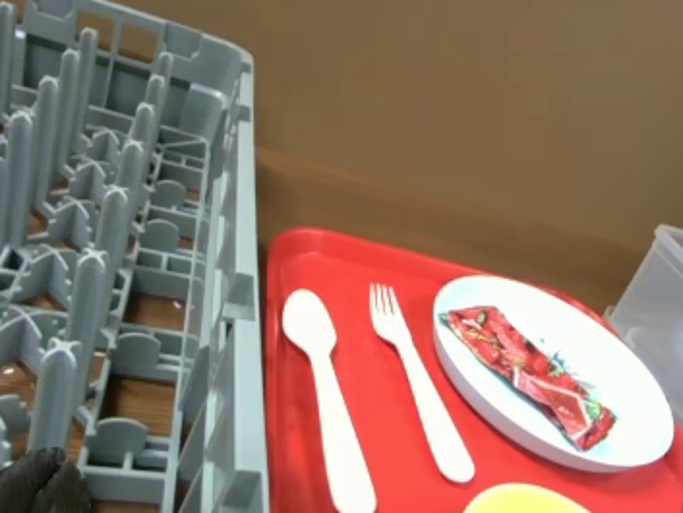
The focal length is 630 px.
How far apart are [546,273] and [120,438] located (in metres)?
0.447

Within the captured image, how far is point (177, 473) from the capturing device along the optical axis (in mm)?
265

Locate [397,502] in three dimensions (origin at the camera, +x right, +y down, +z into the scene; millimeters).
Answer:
(28, 122, 309)

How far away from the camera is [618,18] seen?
22.97 inches

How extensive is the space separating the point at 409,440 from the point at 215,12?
15.57 inches

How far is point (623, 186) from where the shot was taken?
691 mm

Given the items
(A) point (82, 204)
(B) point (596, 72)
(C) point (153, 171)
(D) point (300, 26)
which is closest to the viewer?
(A) point (82, 204)

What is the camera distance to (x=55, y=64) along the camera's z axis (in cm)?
49.5

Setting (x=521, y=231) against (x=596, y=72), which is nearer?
(x=596, y=72)

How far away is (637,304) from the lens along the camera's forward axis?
0.514 meters

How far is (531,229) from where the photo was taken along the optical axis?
2.238 feet

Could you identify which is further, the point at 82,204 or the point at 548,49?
the point at 548,49

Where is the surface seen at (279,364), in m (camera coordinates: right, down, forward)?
(-0.034, 0.061, 0.357)

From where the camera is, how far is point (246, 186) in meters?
0.317

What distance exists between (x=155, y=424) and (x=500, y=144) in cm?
47.0

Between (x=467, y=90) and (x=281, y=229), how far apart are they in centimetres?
24.6

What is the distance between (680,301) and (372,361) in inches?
10.13

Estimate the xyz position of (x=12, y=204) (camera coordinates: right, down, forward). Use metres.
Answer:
(-0.173, -0.028, 0.343)

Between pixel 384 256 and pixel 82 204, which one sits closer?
pixel 82 204

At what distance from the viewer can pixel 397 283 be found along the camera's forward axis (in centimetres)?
47.8

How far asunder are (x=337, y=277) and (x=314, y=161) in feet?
0.671

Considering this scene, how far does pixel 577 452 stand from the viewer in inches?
14.36

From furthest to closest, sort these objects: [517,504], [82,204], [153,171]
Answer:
1. [153,171]
2. [82,204]
3. [517,504]
